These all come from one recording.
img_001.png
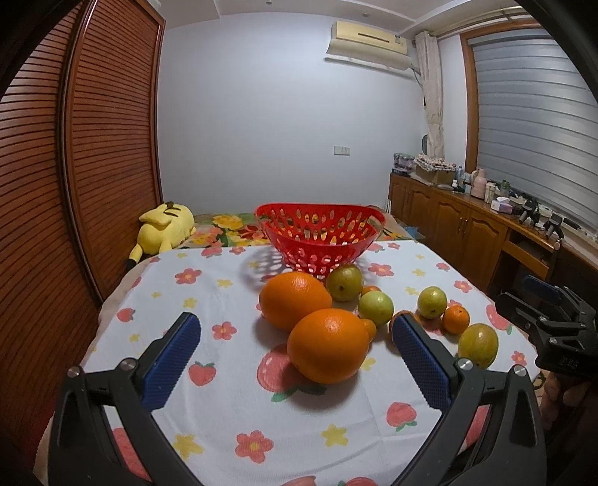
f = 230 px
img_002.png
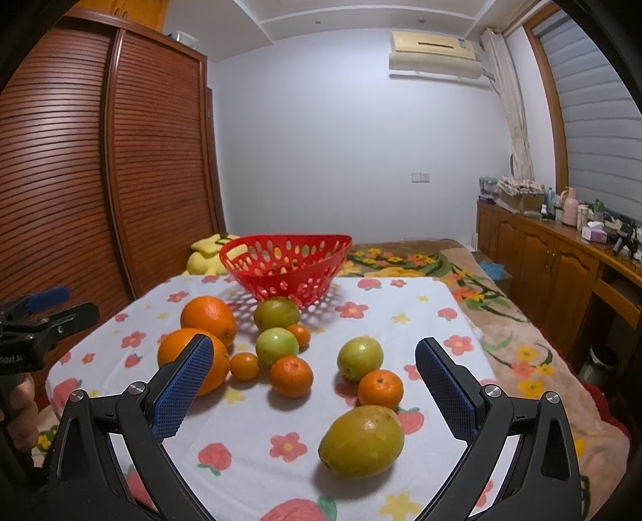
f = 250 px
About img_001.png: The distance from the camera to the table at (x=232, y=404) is 18.8 cm.
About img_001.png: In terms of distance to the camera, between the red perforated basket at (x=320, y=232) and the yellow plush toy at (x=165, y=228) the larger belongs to the yellow plush toy.
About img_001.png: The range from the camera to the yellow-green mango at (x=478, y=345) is 18.7 cm.
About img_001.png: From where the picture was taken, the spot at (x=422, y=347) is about 7.6 cm away.
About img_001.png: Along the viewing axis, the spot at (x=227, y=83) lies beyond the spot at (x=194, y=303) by 133.7 cm.
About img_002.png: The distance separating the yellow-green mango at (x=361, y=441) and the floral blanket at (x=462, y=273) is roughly 119.5 cm.
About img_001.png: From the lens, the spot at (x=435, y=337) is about 26.7 cm away.
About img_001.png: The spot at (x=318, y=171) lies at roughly 220.7 cm from the camera.
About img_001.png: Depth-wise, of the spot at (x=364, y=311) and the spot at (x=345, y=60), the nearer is the spot at (x=364, y=311).
